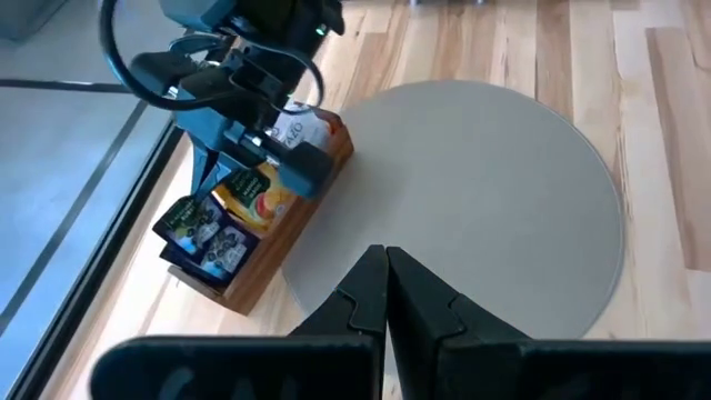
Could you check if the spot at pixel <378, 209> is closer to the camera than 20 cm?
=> no
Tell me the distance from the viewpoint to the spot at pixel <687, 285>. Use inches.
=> 12.8 in
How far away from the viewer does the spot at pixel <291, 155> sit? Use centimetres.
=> 31.4 cm
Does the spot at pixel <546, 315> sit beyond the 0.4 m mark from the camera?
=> no
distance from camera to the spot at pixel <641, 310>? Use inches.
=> 12.7 in
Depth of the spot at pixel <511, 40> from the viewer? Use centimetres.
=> 51.9 cm
